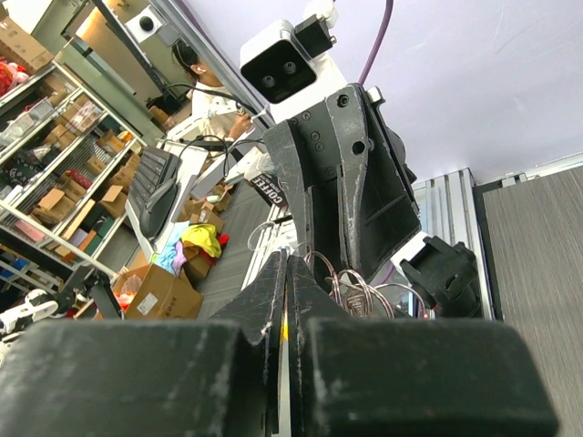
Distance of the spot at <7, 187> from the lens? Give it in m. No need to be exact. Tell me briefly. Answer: The spot at <7, 187> appears at a camera distance of 2.97m.
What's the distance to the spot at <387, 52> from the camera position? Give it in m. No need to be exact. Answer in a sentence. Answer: The distance between the lens and the spot at <387, 52> is 0.60m.
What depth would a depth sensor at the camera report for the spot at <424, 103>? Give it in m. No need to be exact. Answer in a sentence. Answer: From where the picture was taken, the spot at <424, 103> is about 0.65m away.
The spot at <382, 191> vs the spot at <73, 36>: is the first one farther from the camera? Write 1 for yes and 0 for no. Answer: 0
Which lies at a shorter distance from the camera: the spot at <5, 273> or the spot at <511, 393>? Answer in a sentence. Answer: Comparing the spot at <5, 273> and the spot at <511, 393>, the smaller distance from the camera belongs to the spot at <511, 393>.
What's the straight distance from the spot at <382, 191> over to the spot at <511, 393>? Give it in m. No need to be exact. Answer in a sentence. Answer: The direct distance between the spot at <382, 191> and the spot at <511, 393> works out to 0.19m.
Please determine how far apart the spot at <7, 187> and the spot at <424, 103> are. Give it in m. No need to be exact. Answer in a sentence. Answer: Going straight from the spot at <7, 187> to the spot at <424, 103> covers 3.52m.
